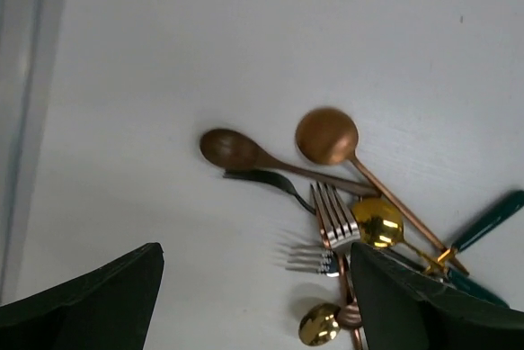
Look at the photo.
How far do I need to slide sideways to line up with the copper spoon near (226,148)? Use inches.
1.1 inches to the left.

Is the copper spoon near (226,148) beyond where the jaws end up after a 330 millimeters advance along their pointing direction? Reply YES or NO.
NO.

